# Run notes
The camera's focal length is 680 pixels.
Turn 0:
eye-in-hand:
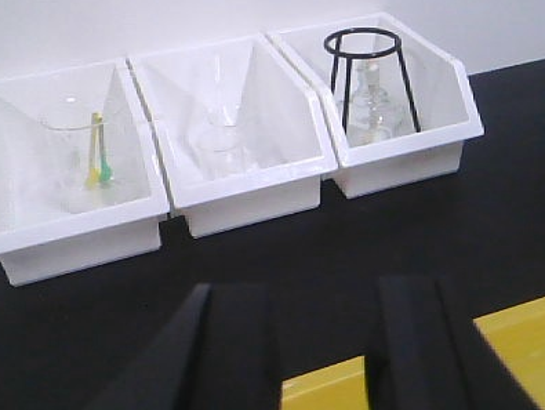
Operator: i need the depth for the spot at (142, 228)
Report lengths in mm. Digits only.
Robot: 615
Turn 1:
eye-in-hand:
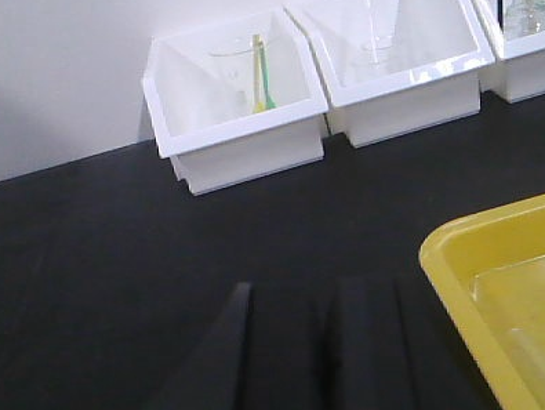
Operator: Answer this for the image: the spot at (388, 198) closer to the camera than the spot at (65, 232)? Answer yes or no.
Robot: Yes
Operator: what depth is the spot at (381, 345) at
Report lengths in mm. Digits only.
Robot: 95
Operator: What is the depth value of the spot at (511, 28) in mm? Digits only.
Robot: 663
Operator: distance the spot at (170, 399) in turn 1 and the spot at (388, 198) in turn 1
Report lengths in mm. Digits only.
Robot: 464
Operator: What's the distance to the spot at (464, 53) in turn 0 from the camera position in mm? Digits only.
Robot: 883
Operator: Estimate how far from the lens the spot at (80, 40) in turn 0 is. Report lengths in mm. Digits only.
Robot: 727
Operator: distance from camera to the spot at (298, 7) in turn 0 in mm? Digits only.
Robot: 781
